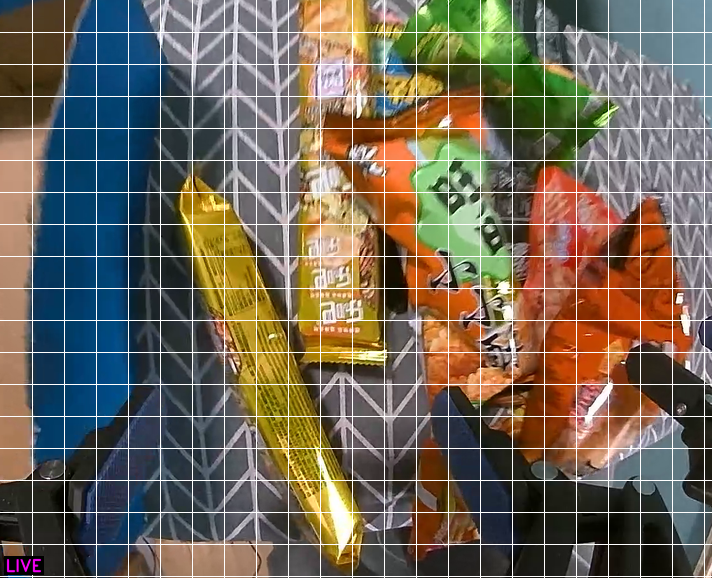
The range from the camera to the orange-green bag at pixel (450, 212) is 0.144 m.
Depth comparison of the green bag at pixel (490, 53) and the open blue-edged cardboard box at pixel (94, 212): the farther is the green bag.
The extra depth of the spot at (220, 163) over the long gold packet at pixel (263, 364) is 0.034 m.
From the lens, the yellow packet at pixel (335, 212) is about 0.184 m away.
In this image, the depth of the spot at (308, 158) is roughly 0.187 m.
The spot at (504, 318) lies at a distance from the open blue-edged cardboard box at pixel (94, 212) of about 0.174 m.
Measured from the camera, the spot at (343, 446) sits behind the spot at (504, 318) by 0.058 m.
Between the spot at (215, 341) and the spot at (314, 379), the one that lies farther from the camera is the spot at (314, 379).
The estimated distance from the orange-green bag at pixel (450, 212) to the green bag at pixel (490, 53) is 0.108 m.
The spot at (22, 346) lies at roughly 0.176 m from the camera.
